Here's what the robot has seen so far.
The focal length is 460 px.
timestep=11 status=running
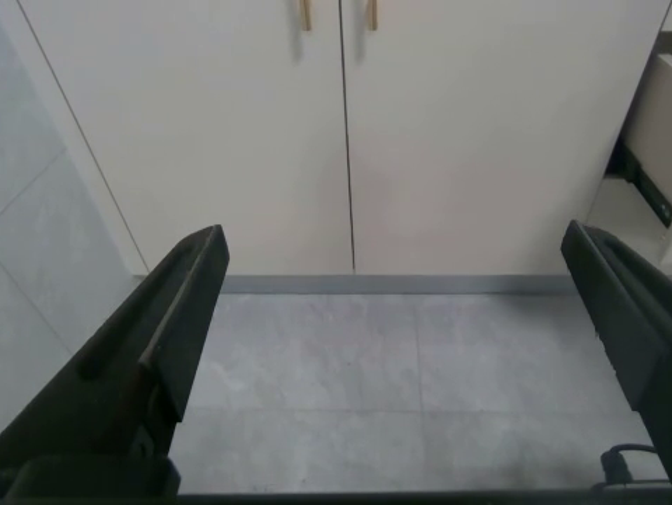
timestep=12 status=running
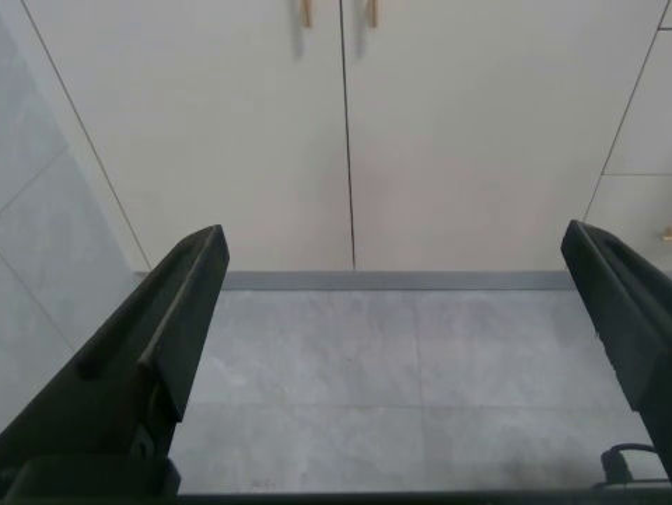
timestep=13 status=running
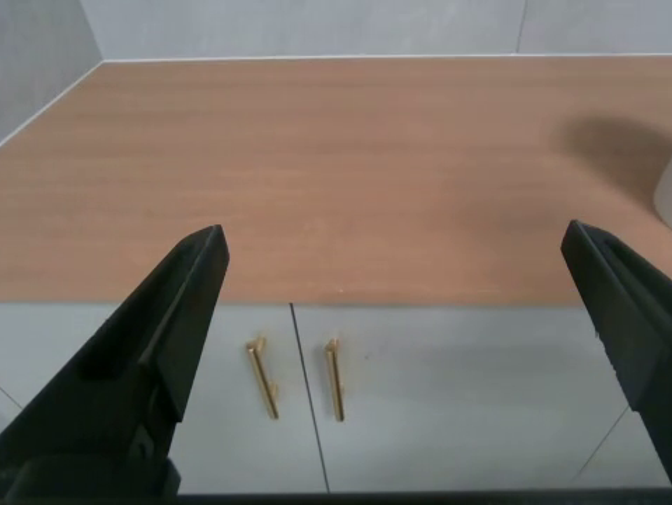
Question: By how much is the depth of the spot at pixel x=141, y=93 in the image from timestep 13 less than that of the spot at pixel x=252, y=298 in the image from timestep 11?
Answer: 274 mm

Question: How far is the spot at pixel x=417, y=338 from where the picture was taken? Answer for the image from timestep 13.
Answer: 449 mm

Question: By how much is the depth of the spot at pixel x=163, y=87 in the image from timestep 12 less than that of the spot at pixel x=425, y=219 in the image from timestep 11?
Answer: 133 mm

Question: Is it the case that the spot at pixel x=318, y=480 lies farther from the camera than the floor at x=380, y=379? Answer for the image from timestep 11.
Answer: no

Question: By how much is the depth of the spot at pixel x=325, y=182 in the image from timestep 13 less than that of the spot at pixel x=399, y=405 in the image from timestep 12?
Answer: 286 mm

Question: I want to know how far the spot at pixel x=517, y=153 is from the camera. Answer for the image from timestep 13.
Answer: 569 mm

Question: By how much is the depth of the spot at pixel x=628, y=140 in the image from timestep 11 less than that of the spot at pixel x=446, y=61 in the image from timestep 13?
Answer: 157 mm

